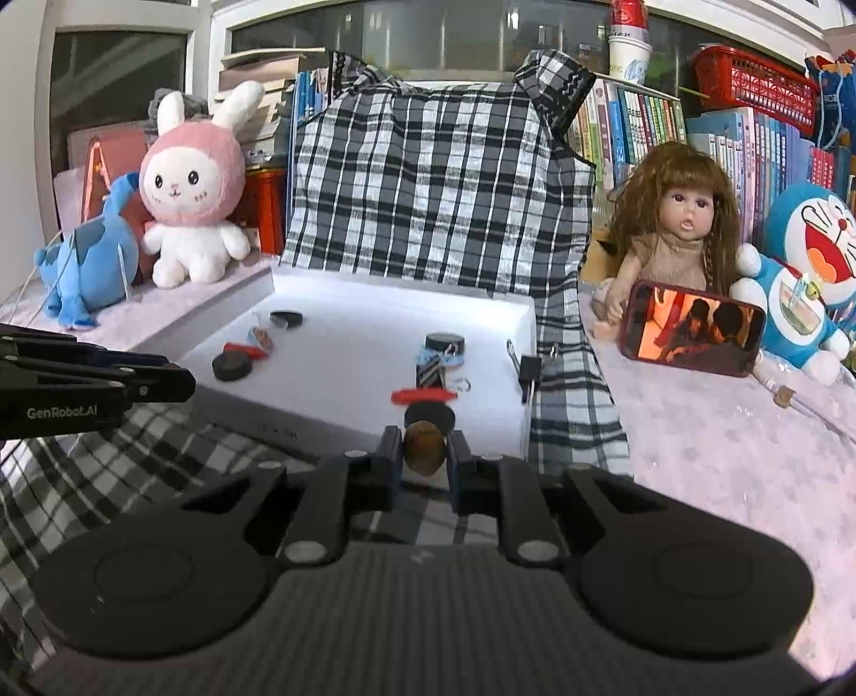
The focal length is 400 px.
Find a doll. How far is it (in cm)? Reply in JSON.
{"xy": [675, 226], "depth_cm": 35.5}
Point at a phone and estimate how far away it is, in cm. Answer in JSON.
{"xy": [673, 325], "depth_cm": 33.9}
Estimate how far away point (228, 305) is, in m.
0.380
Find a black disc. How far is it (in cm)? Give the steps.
Position in the image: (444, 414)
Edge pixels: (406, 410), (455, 422)
Size in the image = sqrt((455 - 406)**2 + (422 - 410)**2) = 50 px
True size ~ 3.5 cm
Distance from the camera = focal length * true size / size in the image = 400 * 3.5 / 50 = 28.0 cm
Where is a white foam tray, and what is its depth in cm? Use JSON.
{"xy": [319, 397], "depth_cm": 28.3}
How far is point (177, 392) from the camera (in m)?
0.185
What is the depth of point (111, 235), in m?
0.397
